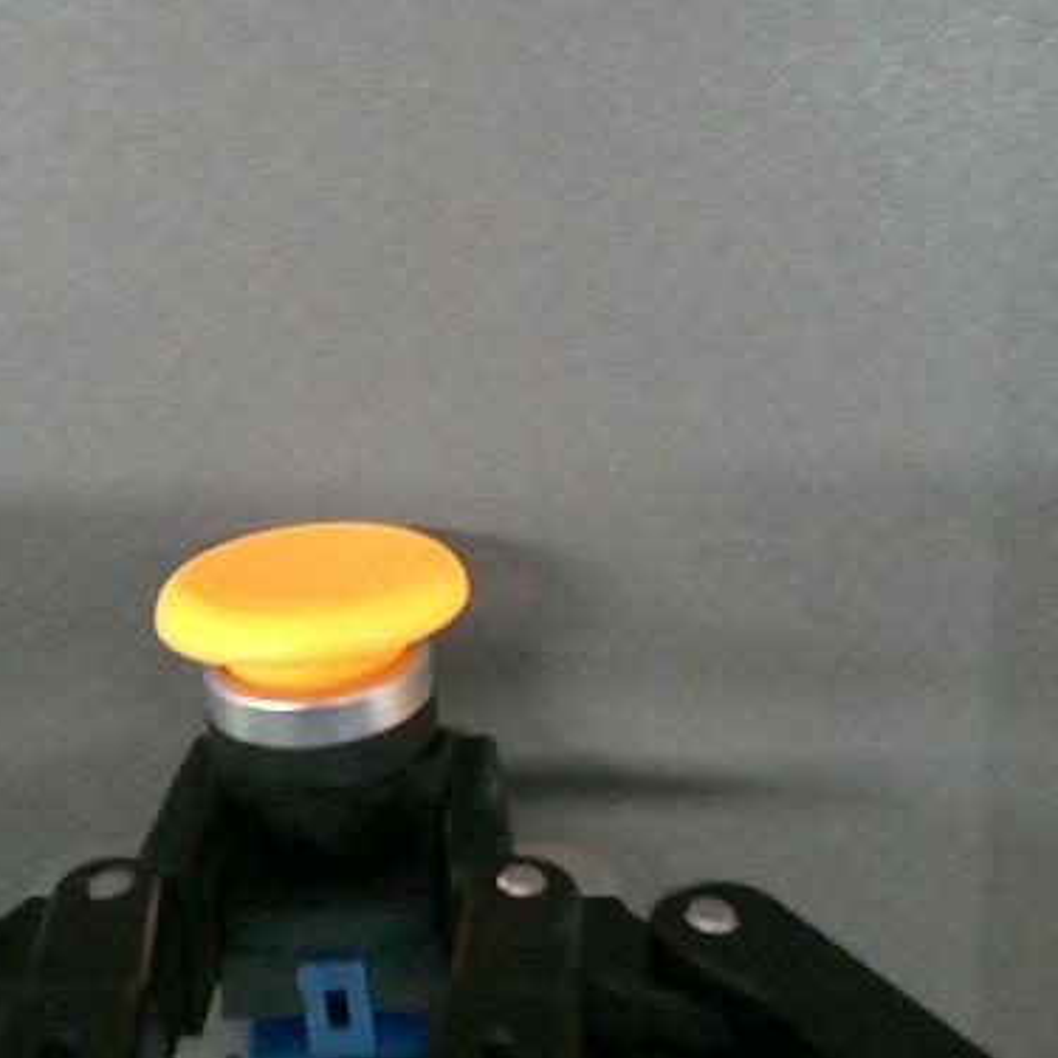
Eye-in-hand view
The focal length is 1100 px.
Depth of the yellow button from the viewer, in millimeters? A rough figure will do. Answer: The yellow button lies at roughly 133mm from the camera.
how wide would u say the yellow button is
(in millimeters) A rough figure will do. Answer: The true width of the yellow button is 38mm.
